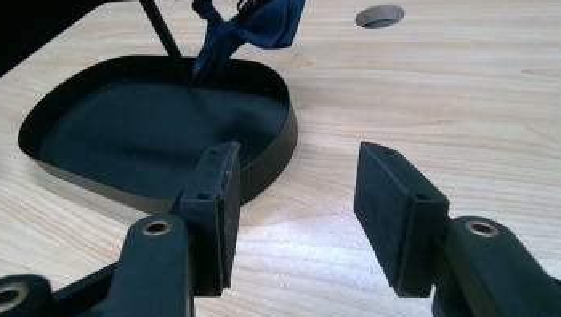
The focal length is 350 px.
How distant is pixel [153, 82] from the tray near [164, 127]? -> The segment joining the tray near [164, 127] and pixel [153, 82] has a length of 9.0 cm.
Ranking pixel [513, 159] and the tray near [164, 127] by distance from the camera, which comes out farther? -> In terms of distance to the camera, between pixel [513, 159] and the tray near [164, 127] the larger belongs to the tray near [164, 127].
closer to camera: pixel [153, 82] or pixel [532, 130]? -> Weighing pixel [153, 82] against pixel [532, 130] for camera distance, the nearer is pixel [532, 130].
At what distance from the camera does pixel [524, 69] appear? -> The image puts pixel [524, 69] at a depth of 26.7 cm.
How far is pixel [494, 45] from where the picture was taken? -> Seen from the camera, pixel [494, 45] lies at a depth of 29.4 cm.
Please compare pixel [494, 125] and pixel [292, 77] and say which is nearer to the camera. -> Comparing how far pixel [494, 125] and pixel [292, 77] are from the camera, the nearer is pixel [494, 125].
